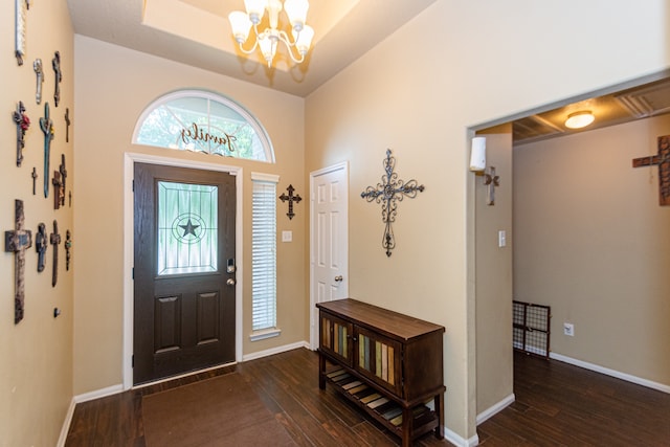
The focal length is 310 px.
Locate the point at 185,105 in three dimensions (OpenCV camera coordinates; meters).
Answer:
(-1.52, -1.21, 3.18)

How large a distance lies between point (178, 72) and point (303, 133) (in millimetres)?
1449

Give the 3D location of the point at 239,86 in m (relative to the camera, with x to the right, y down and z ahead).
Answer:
(-1.05, -1.50, 3.40)

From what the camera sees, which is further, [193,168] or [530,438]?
[193,168]

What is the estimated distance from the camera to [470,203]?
209 cm

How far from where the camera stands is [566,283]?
11.1 feet

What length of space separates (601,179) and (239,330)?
4060 millimetres

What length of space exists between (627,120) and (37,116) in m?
4.51

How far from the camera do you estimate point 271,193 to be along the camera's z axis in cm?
362

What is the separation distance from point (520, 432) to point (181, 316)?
2987 millimetres

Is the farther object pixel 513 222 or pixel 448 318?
pixel 513 222

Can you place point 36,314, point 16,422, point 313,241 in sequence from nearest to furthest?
point 16,422
point 36,314
point 313,241

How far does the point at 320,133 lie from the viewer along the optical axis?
3.57 metres

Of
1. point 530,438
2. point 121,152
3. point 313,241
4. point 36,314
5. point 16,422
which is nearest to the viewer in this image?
point 16,422

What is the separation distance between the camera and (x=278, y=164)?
3.66 metres

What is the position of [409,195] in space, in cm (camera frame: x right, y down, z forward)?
(59, -22, 247)

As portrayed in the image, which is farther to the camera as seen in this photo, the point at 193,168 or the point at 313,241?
the point at 313,241

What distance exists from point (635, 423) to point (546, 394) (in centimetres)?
55

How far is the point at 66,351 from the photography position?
7.57 ft

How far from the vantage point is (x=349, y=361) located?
8.07 feet

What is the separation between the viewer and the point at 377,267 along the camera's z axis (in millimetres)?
2785

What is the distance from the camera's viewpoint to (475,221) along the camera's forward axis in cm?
225

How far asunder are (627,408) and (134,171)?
4586mm
